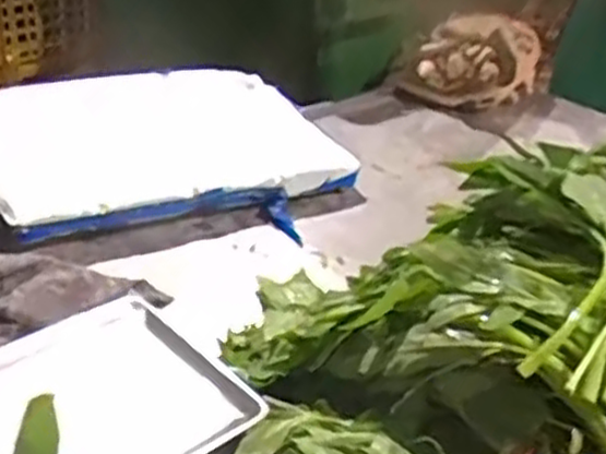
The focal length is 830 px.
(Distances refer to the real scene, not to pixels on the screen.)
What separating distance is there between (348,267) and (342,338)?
1.533 ft

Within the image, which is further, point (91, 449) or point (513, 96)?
point (513, 96)

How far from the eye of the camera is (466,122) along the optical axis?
1868 mm

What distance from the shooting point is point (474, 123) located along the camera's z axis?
1859mm

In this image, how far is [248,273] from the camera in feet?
3.987

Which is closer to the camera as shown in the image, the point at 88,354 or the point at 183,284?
the point at 88,354

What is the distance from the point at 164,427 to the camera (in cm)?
82.7

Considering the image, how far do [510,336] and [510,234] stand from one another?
0.633 ft

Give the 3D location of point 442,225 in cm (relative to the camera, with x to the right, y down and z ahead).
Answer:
(17.4, -0.2, 103.0)

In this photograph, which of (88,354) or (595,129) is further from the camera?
(595,129)

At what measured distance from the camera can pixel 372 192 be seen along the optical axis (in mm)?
1519

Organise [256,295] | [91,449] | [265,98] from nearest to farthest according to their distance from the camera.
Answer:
[91,449], [256,295], [265,98]

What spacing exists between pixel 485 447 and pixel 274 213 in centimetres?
65.3

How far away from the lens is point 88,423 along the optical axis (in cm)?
85.0

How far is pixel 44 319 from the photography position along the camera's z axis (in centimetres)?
109.0

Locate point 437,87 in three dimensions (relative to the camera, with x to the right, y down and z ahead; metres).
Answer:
(0.318, -0.330, 1.963)

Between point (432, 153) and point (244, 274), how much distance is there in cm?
66.9

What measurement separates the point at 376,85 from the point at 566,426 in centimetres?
139.2

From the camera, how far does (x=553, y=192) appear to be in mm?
871

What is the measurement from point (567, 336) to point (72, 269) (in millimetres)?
686

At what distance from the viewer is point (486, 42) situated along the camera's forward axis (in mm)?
1872

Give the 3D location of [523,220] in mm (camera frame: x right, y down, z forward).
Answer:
(246, -7, 927)

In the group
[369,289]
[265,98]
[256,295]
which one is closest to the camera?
[369,289]
